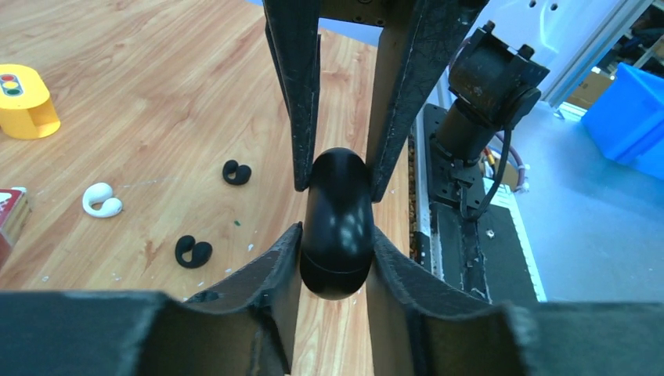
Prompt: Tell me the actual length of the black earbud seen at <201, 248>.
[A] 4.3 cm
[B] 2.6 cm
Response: B

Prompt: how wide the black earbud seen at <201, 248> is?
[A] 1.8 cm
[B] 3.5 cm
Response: A

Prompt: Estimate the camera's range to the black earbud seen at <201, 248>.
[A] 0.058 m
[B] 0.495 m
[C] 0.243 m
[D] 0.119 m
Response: C

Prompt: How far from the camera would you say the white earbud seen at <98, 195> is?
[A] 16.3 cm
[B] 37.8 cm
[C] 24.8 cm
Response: C

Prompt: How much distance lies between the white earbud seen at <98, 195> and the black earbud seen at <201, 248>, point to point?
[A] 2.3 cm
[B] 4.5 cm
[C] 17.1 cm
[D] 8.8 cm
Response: D

